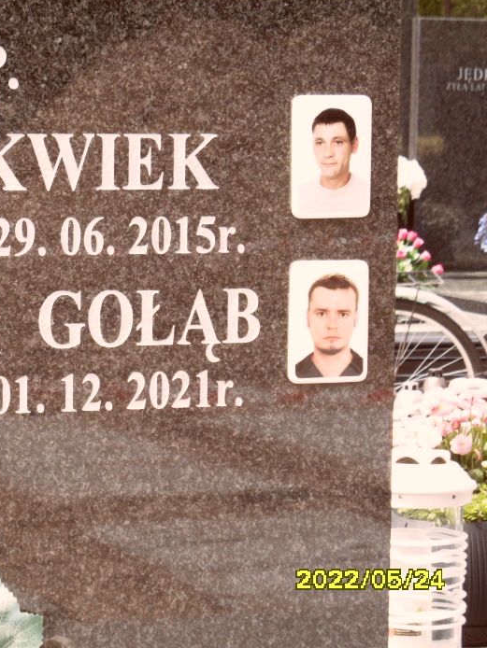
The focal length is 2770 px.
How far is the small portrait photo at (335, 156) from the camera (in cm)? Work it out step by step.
Endpoints: (331, 94), (331, 218)
Physical size ≈ 12.0 cm
Apparent size = 218 - 94 = 124 px
Distance from the camera = focal length × physical size / apparent size = 2770 × 12.0 / 124 = 268.1 cm
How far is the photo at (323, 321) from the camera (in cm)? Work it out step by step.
Endpoints: (329, 260), (327, 383)
Physical size ≈ 12.1 cm
Apparent size = √((329 - 327)² + (383 - 260)²) = 123 px
Distance from the camera = focal length × physical size / apparent size = 2770 × 12.1 / 123 = 272.5 cm
